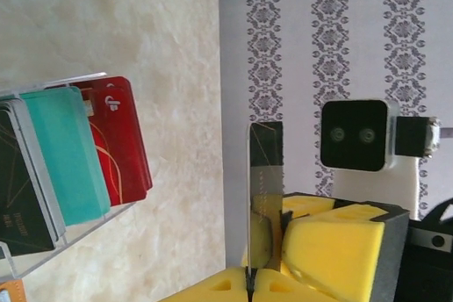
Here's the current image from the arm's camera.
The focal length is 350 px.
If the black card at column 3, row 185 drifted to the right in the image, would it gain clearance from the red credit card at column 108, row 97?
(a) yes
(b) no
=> b
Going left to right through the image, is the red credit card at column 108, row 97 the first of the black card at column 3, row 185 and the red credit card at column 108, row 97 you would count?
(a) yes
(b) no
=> b
